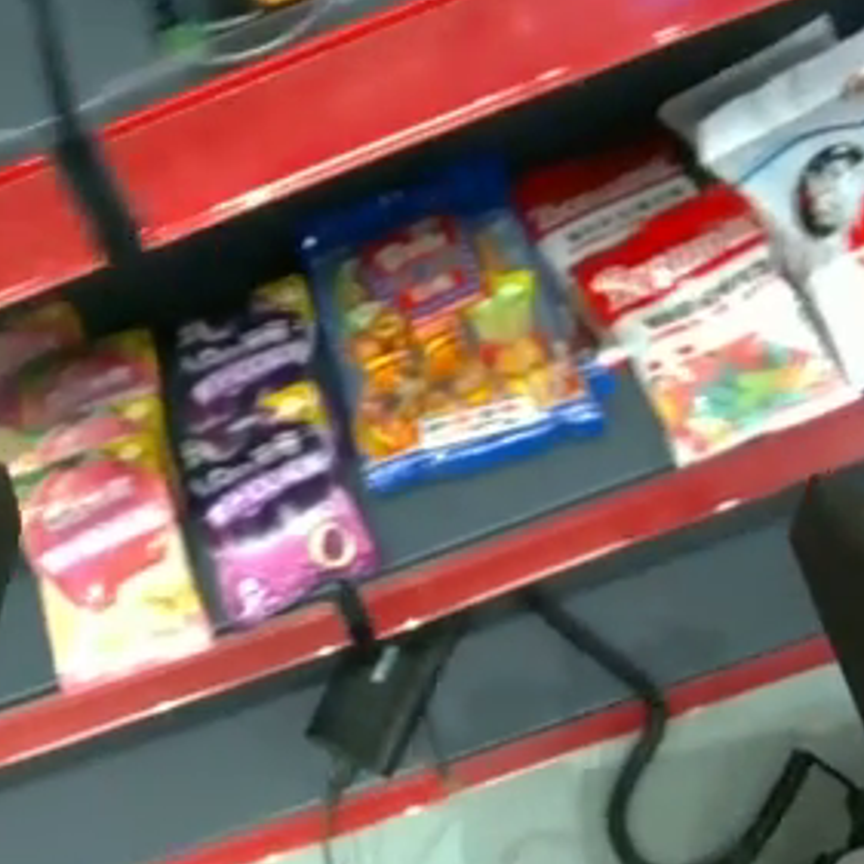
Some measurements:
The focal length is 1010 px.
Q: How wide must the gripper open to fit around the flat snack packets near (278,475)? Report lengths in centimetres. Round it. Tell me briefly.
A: The span of the flat snack packets near (278,475) from edge to edge is 12 centimeters.
